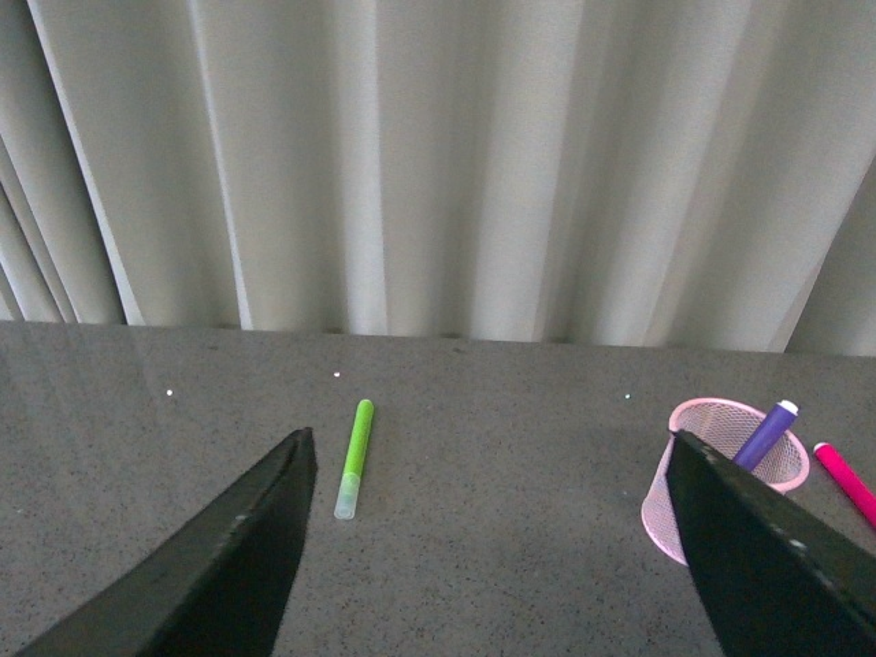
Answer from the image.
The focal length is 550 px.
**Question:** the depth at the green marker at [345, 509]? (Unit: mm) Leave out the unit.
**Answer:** 422

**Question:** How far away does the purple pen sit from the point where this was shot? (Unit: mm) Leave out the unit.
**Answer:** 381

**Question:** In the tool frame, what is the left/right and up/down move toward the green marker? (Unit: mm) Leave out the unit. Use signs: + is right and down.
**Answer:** [-80, +258]

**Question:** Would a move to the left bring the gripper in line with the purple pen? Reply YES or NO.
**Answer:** NO

